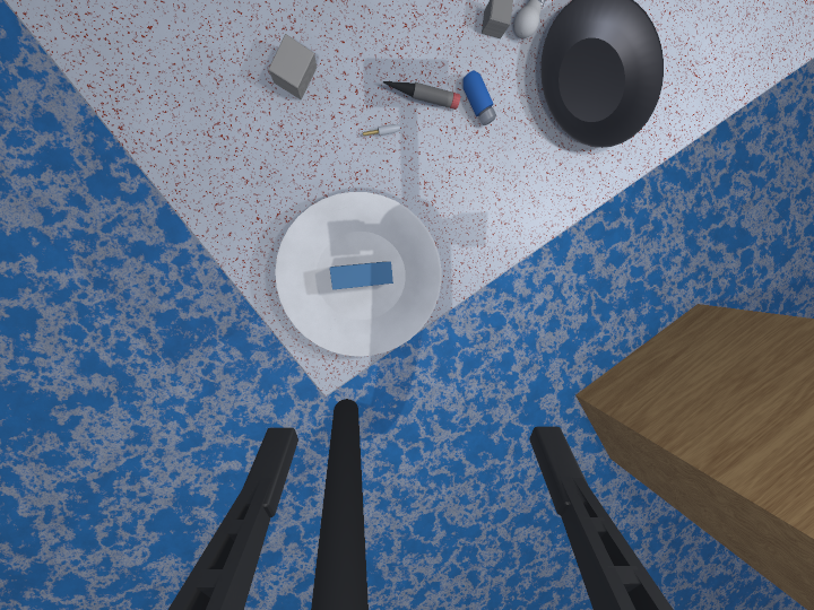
<question>Where's the marker relative to the claw, left or right?</question>
<answer>right</answer>
<question>Where's the bulb relative to the claw, left or right?</question>
<answer>right</answer>
<question>Where's the plug @ [478, 97] relative to the claw, left or right?</question>
<answer>right</answer>
